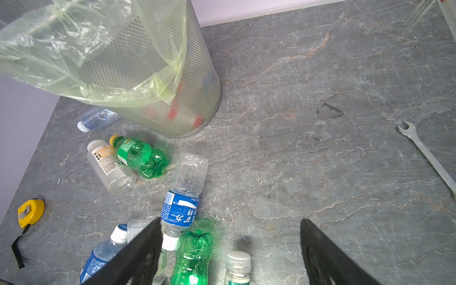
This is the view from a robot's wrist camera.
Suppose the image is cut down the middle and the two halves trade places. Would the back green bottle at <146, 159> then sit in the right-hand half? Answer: Yes
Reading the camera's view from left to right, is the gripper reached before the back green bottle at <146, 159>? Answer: No
